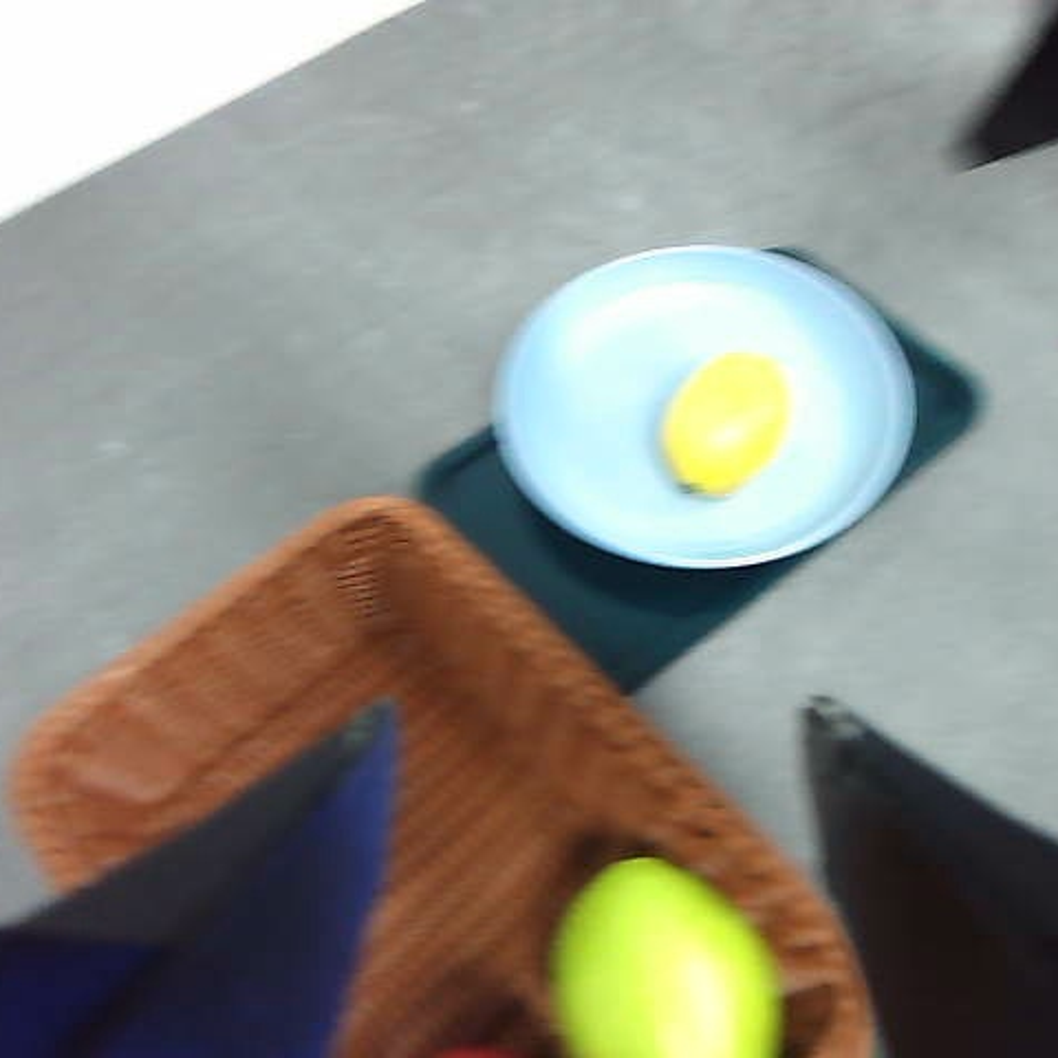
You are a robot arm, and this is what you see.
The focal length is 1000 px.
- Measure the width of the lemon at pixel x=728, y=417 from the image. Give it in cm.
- ~7.0cm
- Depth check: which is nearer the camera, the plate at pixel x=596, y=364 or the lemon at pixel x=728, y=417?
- The lemon
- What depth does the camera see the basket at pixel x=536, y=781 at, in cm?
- ~41.7cm
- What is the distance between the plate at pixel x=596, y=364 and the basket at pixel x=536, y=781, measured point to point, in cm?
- ~23.3cm
